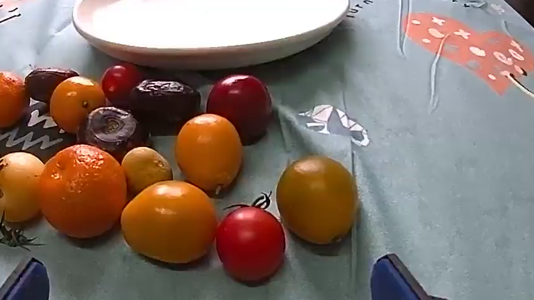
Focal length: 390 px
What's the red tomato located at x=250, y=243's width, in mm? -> 29 mm
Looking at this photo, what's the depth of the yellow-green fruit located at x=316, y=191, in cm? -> 16.1 cm
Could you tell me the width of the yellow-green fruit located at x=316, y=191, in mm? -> 38 mm
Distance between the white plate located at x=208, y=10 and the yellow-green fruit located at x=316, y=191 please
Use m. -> 0.262 m
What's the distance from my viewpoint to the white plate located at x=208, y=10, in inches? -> 14.4 in
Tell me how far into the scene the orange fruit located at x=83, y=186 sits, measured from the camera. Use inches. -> 6.6 in
